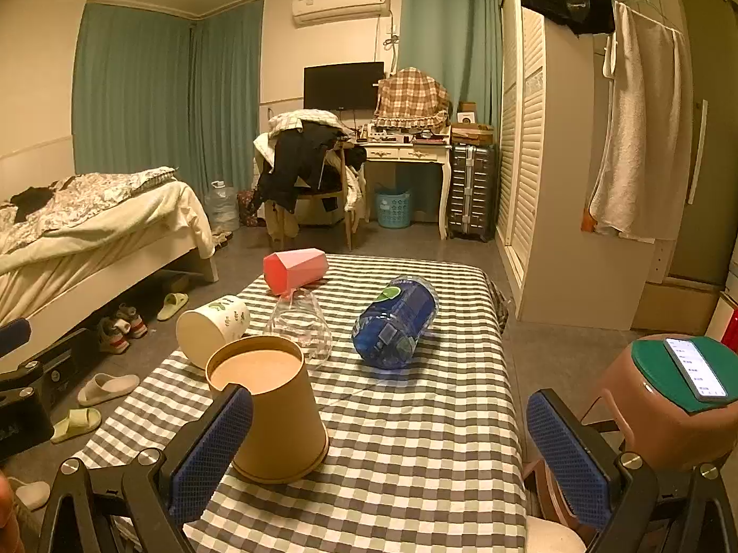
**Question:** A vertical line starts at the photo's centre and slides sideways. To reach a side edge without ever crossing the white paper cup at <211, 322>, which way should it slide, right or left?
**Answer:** right

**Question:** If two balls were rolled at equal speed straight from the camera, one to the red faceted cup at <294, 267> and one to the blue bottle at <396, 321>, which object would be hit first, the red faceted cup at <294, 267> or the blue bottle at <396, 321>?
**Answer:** the blue bottle

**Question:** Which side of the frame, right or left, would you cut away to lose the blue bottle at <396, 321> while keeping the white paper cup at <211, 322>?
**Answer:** right

